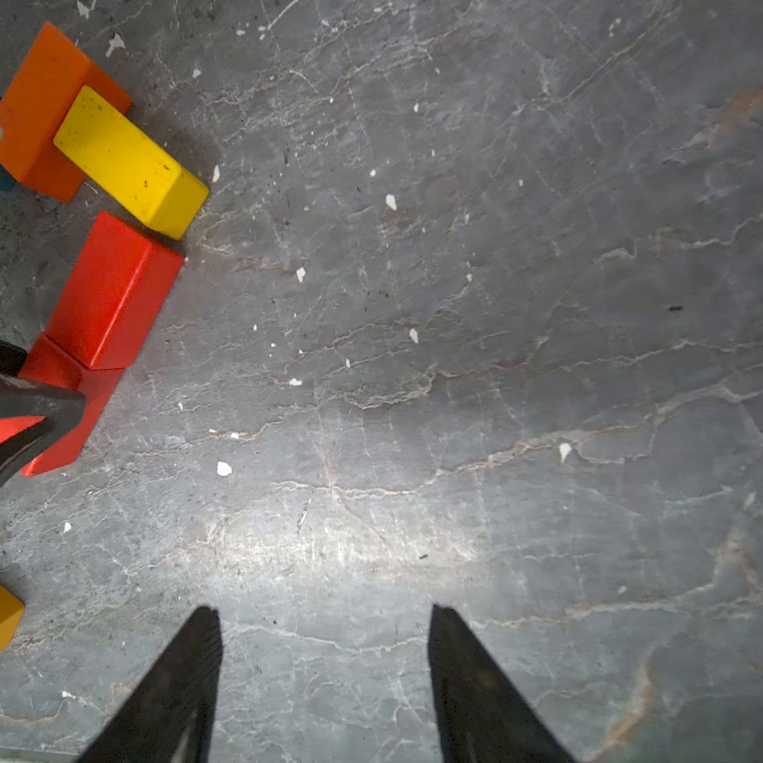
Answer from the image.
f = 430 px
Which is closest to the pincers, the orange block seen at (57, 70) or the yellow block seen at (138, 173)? the yellow block
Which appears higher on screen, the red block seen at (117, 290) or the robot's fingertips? the red block seen at (117, 290)
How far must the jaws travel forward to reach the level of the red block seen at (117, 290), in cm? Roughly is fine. 12 centimetres
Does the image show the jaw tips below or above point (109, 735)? above
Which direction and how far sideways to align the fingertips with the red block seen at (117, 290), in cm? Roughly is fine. left 10 centimetres
